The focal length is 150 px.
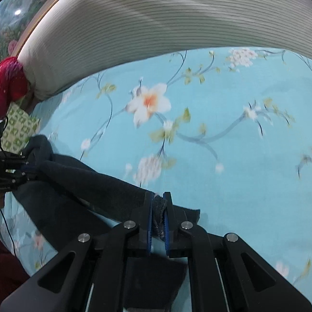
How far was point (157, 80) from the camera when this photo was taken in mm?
292

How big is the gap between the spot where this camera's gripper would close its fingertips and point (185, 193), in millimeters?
79

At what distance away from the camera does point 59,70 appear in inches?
14.79

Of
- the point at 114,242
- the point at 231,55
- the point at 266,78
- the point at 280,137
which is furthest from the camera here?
the point at 231,55

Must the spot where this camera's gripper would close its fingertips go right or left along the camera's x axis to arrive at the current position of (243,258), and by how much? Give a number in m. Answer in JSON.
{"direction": "right", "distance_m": 0.042}

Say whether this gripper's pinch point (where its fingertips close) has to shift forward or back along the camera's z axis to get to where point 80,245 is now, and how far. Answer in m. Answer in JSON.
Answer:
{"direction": "back", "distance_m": 0.072}

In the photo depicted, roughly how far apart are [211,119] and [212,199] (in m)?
0.124

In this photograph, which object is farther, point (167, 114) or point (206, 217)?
point (167, 114)

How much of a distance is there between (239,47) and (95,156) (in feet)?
1.340

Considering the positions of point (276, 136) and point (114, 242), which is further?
point (276, 136)

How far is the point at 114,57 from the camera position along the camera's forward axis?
0.325m

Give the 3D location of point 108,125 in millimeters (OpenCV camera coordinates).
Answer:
(-105, -68, 308)

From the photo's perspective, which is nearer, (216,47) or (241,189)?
(241,189)

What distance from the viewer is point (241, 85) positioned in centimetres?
21.0

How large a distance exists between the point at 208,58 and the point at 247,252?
335 mm

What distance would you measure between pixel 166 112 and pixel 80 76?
352 millimetres

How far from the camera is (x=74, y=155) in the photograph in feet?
1.014

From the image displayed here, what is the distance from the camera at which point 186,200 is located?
0.627ft

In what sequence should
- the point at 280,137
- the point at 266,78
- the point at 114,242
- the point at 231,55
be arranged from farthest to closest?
the point at 231,55
the point at 266,78
the point at 280,137
the point at 114,242

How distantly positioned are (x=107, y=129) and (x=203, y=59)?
25.9cm

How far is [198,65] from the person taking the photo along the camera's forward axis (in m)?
0.259

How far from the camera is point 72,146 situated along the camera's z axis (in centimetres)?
32.4

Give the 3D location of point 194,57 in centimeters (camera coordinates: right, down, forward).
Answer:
(8.5, -22.0, 26.7)

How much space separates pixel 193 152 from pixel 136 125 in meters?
0.130

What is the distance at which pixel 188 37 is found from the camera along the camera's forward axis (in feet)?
0.818

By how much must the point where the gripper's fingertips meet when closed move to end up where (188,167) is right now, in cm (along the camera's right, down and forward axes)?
(4.6, -2.3, 8.3)

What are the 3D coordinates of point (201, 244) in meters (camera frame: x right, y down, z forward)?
(0.022, 0.043, 0.059)
